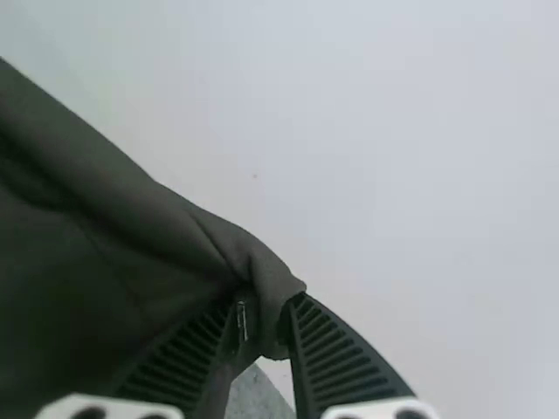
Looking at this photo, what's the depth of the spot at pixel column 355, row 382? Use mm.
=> It's about 83mm away.
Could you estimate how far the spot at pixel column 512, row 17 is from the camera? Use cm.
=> 20.4cm, roughly.
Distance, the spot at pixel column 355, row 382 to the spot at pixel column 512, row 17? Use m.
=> I get 0.208m.
